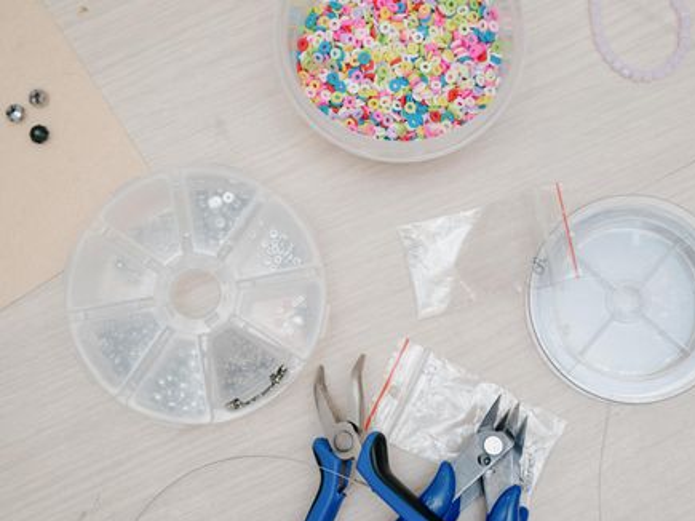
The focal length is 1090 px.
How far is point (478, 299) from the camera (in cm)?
45.4
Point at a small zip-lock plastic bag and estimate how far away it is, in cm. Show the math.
Position in the image: (451, 411)
Edge pixels: (382, 387), (552, 446)
Size in the image = √((552 − 382)² + (446 − 387)²) = 180 px
True size ≈ 7.4 cm
Distance = focal length × true size ÷ size in the image = 1090 × 7.4 ÷ 180 = 44.8 cm
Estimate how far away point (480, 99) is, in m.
0.454
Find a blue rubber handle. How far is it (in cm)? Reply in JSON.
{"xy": [435, 504], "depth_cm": 42.9}
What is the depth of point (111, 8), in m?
0.455
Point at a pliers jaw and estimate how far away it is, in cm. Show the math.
Position in the image: (484, 451)
Edge pixels: (459, 497), (515, 406)
Size in the image = √((515 − 459)² + (497 − 406)²) = 107 px
True size ≈ 4.2 cm
Distance = focal length × true size ÷ size in the image = 1090 × 4.2 ÷ 107 = 42.8 cm
